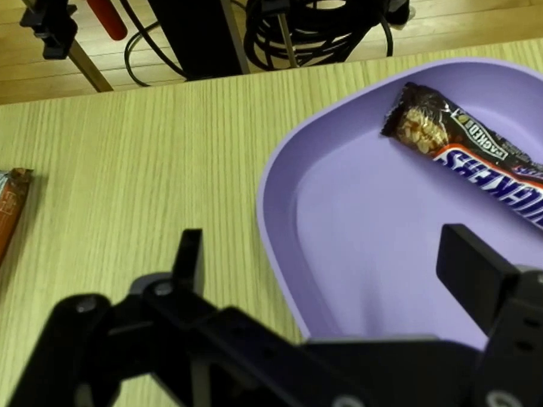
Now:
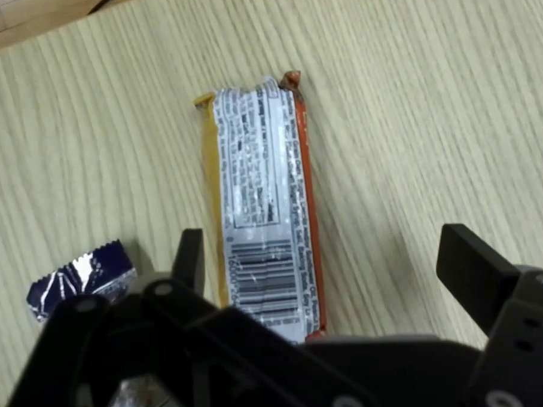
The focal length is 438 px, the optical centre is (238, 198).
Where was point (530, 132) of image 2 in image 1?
[149, 247]
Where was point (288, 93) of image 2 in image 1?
[5, 179]
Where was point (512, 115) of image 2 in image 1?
[145, 233]
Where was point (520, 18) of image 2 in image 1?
[176, 175]
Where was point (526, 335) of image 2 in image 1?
on the gripper
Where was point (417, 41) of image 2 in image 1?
[114, 172]
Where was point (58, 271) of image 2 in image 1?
out of view
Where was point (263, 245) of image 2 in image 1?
out of view
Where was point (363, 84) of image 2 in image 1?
[73, 189]
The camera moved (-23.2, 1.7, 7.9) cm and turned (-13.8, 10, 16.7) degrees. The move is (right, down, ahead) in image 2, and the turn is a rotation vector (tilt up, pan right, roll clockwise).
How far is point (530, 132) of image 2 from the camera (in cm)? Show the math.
Match in image 1: (149, 247)
Lens distortion: small
Without the rotation = (149, 247) rotated by (13.8, -10, -16.7) degrees = (70, 178)
Disparity in x = 70 − 530 = -460 px
Pixels from centre = 70 − 238 = -168 px
Depth = (focal length × move right − pixels from centre × move ahead) / disparity = (438 × (-23.2) − (-168) × 7.9) / (-460) = (-10161.6 − (-1327.2)) / (-460) = -8834.4 / (-460) = 19.2 cm
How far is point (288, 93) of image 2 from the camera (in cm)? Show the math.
Match in image 1: (5, 179)
Lens distortion: small
Without the rotation = (5, 179) rotated by (13.8, -10, -16.7) degrees = (-122, 154)
Disparity in x = -122 − 288 = -410 px
Pixels from centre = -122 − 238 = -360 px
Depth = (focal length × move right − pixels from centre × move ahead) / disparity = (438 × (-23.2) − (-360) × 7.9) / (-410) = (-10161.6 − (-2844)) / (-410) = -7317.6 / (-410) = 17.8 cm
